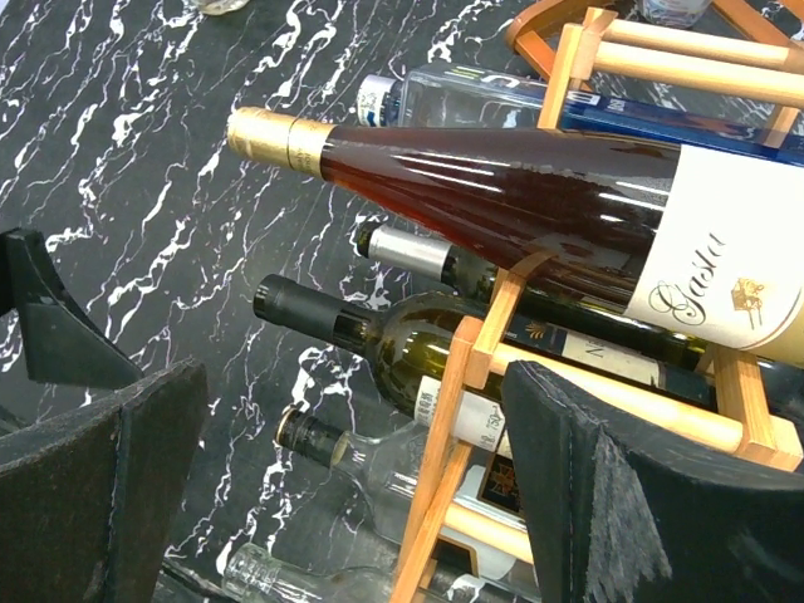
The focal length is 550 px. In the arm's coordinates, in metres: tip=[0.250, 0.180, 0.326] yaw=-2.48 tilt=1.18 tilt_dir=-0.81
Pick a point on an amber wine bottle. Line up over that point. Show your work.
Amber wine bottle: at (400, 338)
Spot straight below the gripper: (427, 417)
Error right in the image ≈ -0.013 m
Error up in the image ≈ 0.040 m
Image right, in the arm's axes = (cos(yaw), sin(yaw)) = (cos(-2.48), sin(-2.48)) = (-0.789, -0.614)
Image up, in the arm's axes = (-sin(yaw), cos(yaw)) = (0.614, -0.789)
Move = error right · image right + error up · image up = -0.013 · (-0.789, -0.614) + 0.040 · (0.614, -0.789) = (0.035, -0.024) m
Goal = tip + move = (0.250, 0.180) + (0.035, -0.024) = (0.285, 0.156) m
Distance to move = √(0.035² + (-0.024)²) = 0.042 m
Lined up already (within 0.02 m)? 0.042 ≥ 0.02, so no
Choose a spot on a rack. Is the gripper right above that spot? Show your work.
Rack: at (792, 76)
Spot straight below the gripper: (427, 417)
Error right in the image ≈ 0.167 m
Error up in the image ≈ 0.130 m
Image right, in the arm's axes = (cos(yaw), sin(yaw)) = (cos(-2.48), sin(-2.48)) = (-0.789, -0.614)
Image up, in the arm's axes = (-sin(yaw), cos(yaw)) = (0.614, -0.789)
Move = error right · image right + error up · image up = 0.167 · (-0.789, -0.614) + 0.130 · (0.614, -0.789) = (-0.052, -0.205) m
Goal = tip + move = (0.250, 0.180) + (-0.052, -0.205) = (0.198, -0.025) m
Distance to move = √((-0.052)² + (-0.205)²) = 0.211 m
Lined up (within 0.02 m)? 0.211 ≥ 0.02, so no
